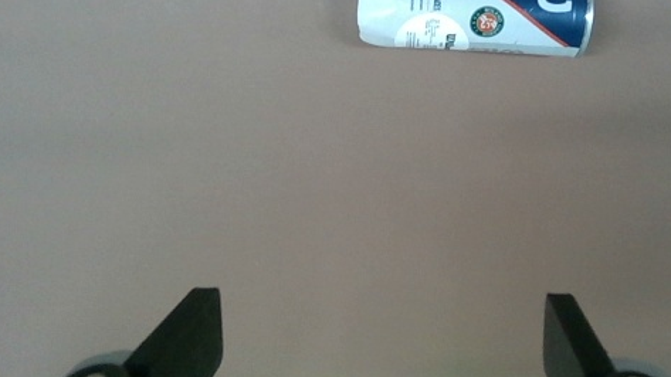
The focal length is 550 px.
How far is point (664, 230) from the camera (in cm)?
62.3
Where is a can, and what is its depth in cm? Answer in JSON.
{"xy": [409, 7], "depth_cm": 49.5}
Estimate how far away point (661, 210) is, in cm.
61.7
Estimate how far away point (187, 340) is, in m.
0.129
